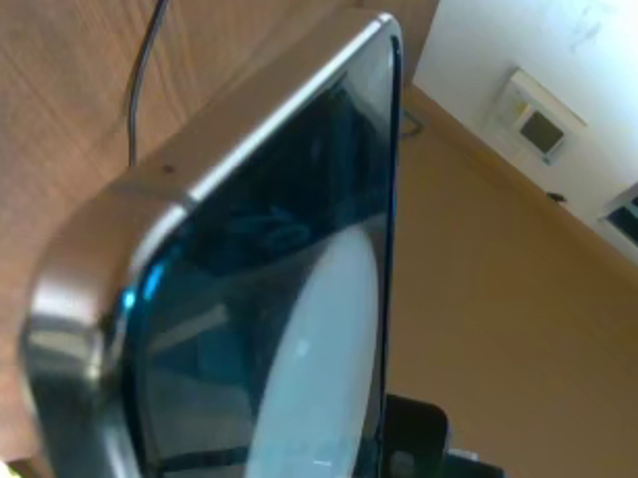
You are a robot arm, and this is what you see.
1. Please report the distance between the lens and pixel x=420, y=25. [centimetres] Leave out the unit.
92.4
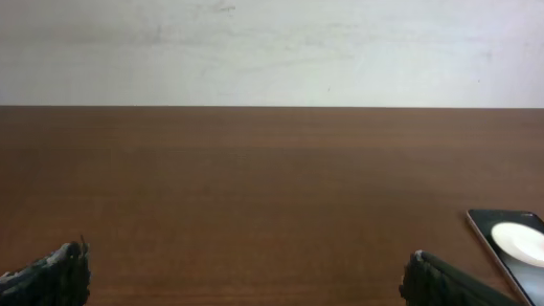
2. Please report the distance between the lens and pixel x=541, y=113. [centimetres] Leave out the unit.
64.0
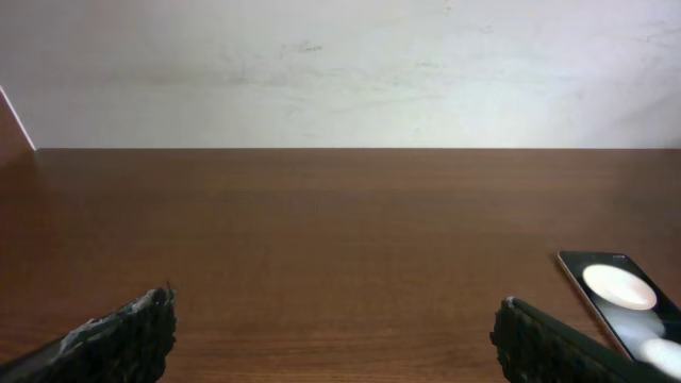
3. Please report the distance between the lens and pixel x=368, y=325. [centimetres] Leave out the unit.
29.8
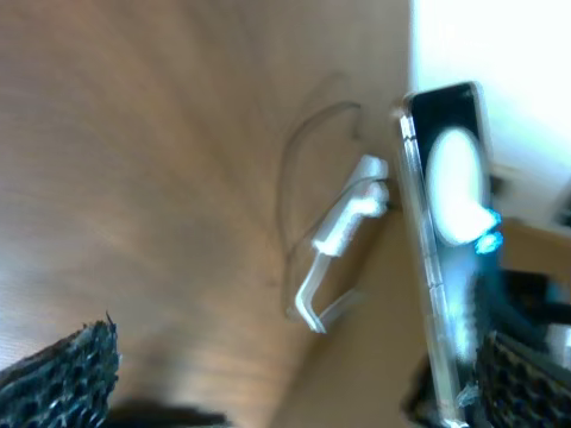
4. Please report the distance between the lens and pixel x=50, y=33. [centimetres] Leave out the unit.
22.3
